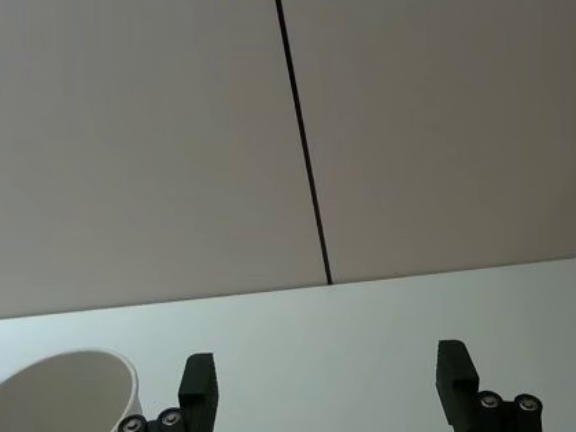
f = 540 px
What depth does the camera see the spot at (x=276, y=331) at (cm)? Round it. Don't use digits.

Forty-six centimetres

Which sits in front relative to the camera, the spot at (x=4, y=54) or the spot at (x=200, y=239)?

The spot at (x=4, y=54)

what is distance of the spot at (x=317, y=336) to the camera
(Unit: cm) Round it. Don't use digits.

Forty-five centimetres

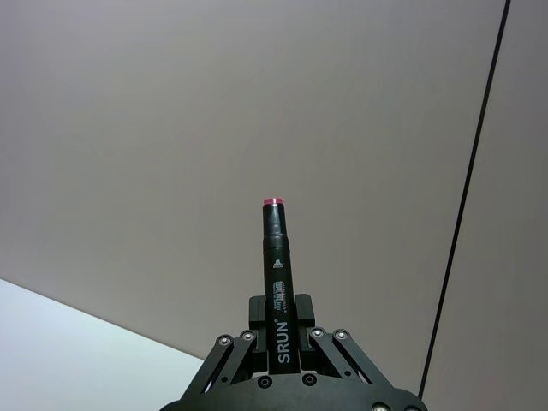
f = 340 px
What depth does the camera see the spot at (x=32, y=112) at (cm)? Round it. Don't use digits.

Fifty-seven centimetres

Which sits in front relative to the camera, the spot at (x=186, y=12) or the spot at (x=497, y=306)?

The spot at (x=497, y=306)

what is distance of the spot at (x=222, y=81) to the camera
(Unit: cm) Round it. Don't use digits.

Forty-four centimetres

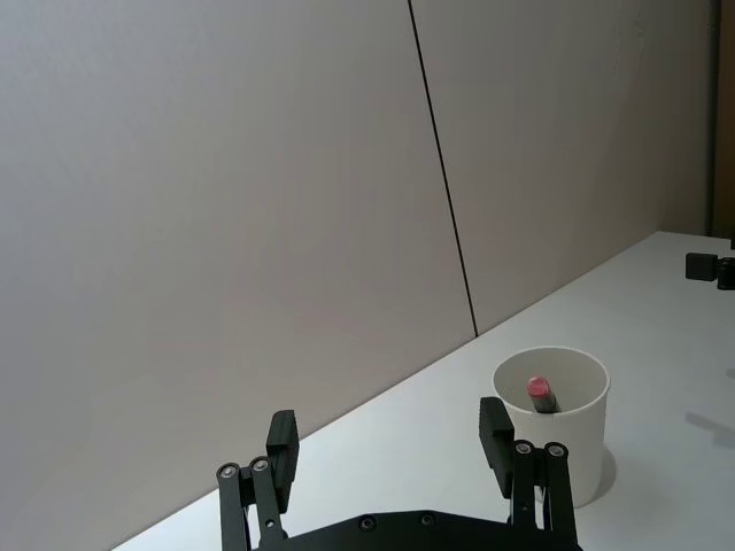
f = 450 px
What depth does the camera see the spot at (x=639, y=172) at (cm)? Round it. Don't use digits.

Seventy-two centimetres

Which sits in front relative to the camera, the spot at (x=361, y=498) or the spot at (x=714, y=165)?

The spot at (x=361, y=498)

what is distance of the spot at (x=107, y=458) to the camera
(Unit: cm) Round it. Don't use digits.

Forty-three centimetres

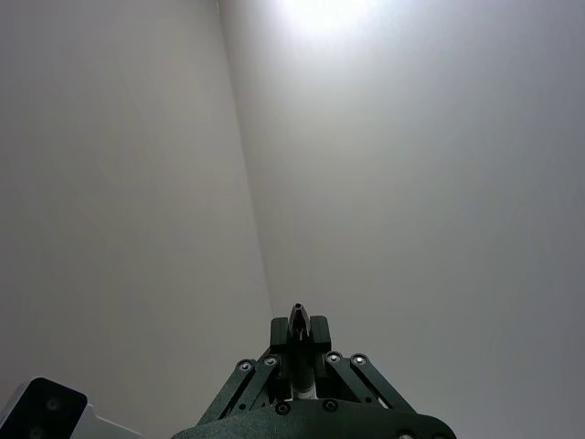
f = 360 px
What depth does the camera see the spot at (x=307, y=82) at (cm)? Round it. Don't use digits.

Seventy-seven centimetres

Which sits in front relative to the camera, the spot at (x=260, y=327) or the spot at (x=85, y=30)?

The spot at (x=85, y=30)

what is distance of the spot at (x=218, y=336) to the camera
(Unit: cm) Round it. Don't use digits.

Seventy-eight centimetres

